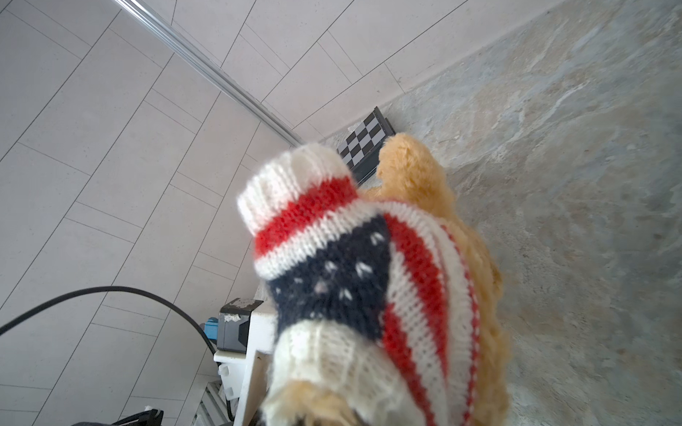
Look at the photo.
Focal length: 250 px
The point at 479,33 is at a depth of 47.0 centimetres.
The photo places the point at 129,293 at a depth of 55.2 centimetres.
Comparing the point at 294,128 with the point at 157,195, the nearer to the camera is the point at 157,195.
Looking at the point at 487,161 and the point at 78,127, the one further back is the point at 78,127.
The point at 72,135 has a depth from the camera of 53.1 centimetres.
